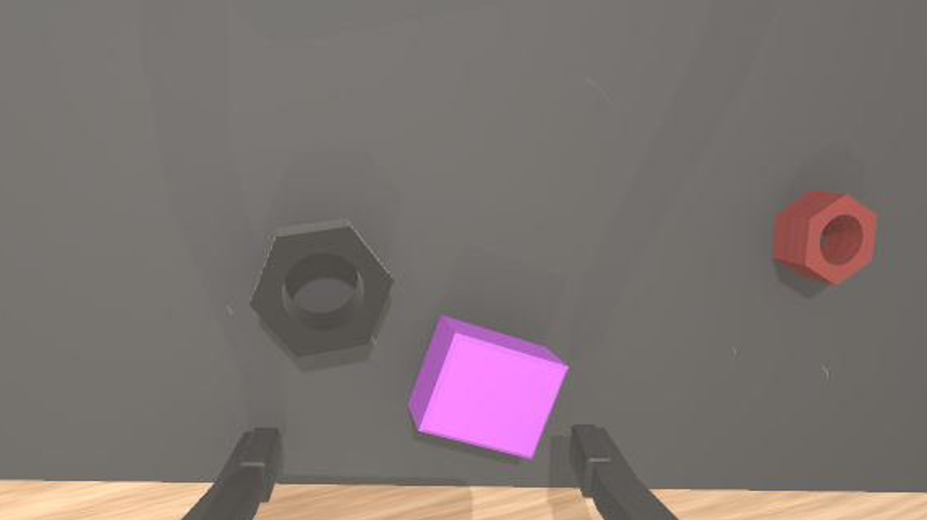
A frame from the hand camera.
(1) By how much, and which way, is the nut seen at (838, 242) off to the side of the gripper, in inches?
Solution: right by 5.5 in
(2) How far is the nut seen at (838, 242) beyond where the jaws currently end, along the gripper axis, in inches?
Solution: 1.6 in
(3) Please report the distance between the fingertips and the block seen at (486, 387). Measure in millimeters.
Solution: 25 mm
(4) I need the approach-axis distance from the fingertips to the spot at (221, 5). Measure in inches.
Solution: 0.8 in
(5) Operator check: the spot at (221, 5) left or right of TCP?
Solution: left
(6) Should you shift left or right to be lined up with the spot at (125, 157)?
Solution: left
